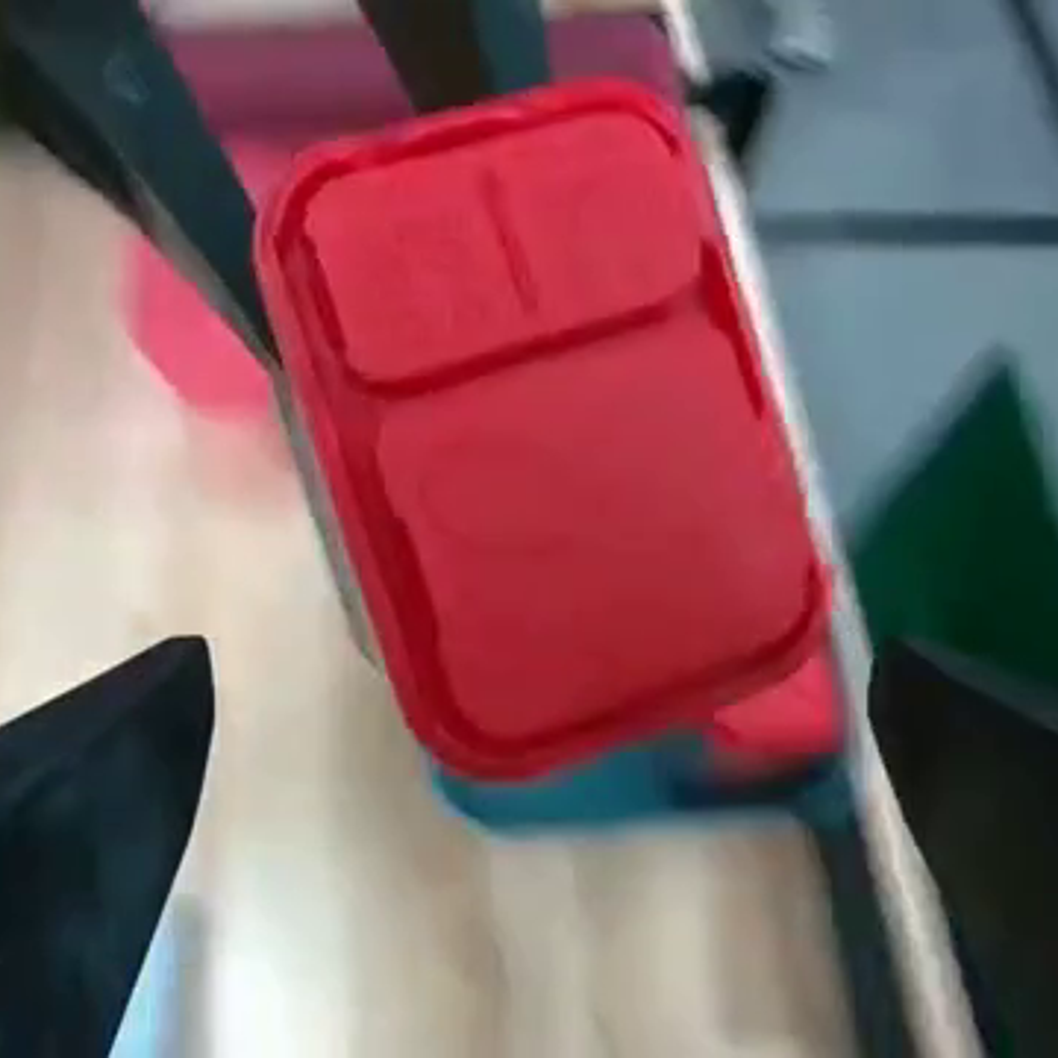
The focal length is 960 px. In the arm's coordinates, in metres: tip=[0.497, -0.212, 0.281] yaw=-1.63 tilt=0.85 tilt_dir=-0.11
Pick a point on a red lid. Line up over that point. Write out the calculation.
Red lid: pixel (539, 412)
Going straight down, the gripper lands at: (566, 686)
Offset right in the image ≈ -0.006 m
Offset up in the image ≈ 0.017 m
Image right, in the arm's axes = (cos(yaw), sin(yaw)) = (cos(-1.63), sin(-1.63)) = (-0.059, -0.998)
Image up, in the arm's axes = (-sin(yaw), cos(yaw)) = (0.998, -0.059)
Move = offset right × image right + offset up × image up = -0.006 × (-0.059, -0.998) + 0.017 × (0.998, -0.059) = (0.017, 0.005) m
Goal = tip + move = (0.497, -0.212) + (0.017, 0.005) = (0.514, -0.207) m
Distance to move = √(0.017² + 0.005²) = 0.018 m
Already lined up (within 0.02 m)? 0.018 < 0.02, so yes
